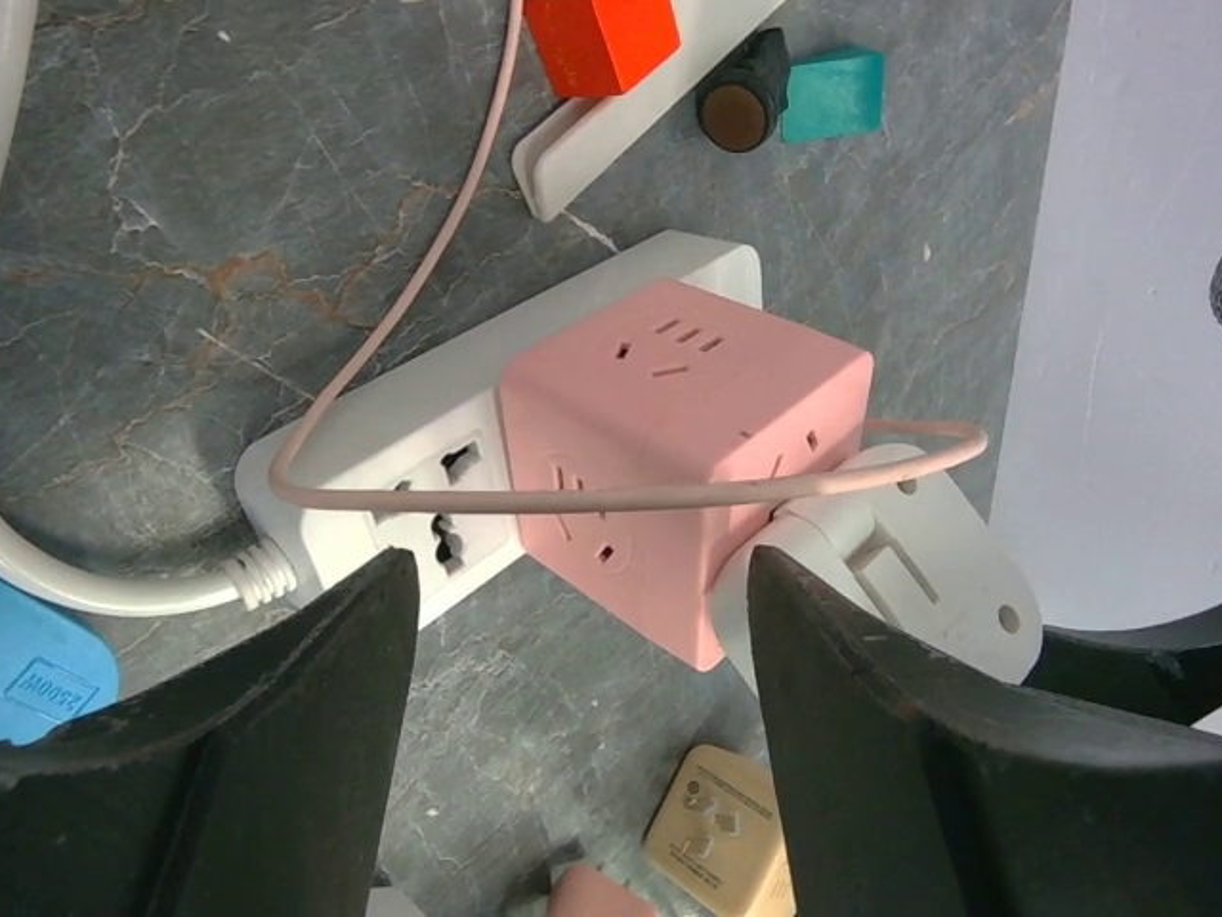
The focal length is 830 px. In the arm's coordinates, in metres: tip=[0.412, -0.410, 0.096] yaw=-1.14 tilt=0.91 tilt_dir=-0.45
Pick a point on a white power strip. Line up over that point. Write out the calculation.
White power strip: at (411, 434)
Spot straight below the gripper: (416, 488)
Gap right in the image ≈ -0.001 m
Gap up in the image ≈ 0.013 m
Image right, in the arm's axes = (cos(yaw), sin(yaw)) = (cos(-1.14), sin(-1.14)) = (0.418, -0.909)
Image up, in the arm's axes = (-sin(yaw), cos(yaw)) = (0.909, 0.418)
Move = gap right · image right + gap up · image up = -0.001 · (0.418, -0.909) + 0.013 · (0.909, 0.418) = (0.011, 0.006) m
Goal = tip + move = (0.412, -0.410) + (0.011, 0.006) = (0.423, -0.404) m
Distance to move = √(0.011² + 0.006²) = 0.013 m
Lined up before moving (within 0.02 m)? 0.013 < 0.02, so yes
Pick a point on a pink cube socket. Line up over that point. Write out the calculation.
Pink cube socket: at (686, 390)
Spot straight below the gripper: (416, 488)
Gap right in the image ≈ 0.040 m
Gap up in the image ≈ 0.022 m
Image right, in the arm's axes = (cos(yaw), sin(yaw)) = (cos(-1.14), sin(-1.14)) = (0.418, -0.909)
Image up, in the arm's axes = (-sin(yaw), cos(yaw)) = (0.909, 0.418)
Move = gap right · image right + gap up · image up = 0.040 · (0.418, -0.909) + 0.022 · (0.909, 0.418) = (0.037, -0.027) m
Goal = tip + move = (0.412, -0.410) + (0.037, -0.027) = (0.449, -0.437) m
Distance to move = √(0.037² + (-0.027)²) = 0.046 m
Lined up before moving (within 0.02 m)? 0.046 ≥ 0.02, so no
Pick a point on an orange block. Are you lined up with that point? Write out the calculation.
Orange block: at (596, 46)
Spot straight below the gripper: (416, 488)
Gap right in the image ≈ 0.063 m
Gap up in the image ≈ 0.093 m
Image right, in the arm's axes = (cos(yaw), sin(yaw)) = (cos(-1.14), sin(-1.14)) = (0.418, -0.909)
Image up, in the arm's axes = (-sin(yaw), cos(yaw)) = (0.909, 0.418)
Move = gap right · image right + gap up · image up = 0.063 · (0.418, -0.909) + 0.093 · (0.909, 0.418) = (0.111, -0.018) m
Goal = tip + move = (0.412, -0.410) + (0.111, -0.018) = (0.523, -0.428) m
Distance to move = √(0.111² + (-0.018)²) = 0.112 m
Lined up (within 0.02 m)? 0.112 ≥ 0.02, so no
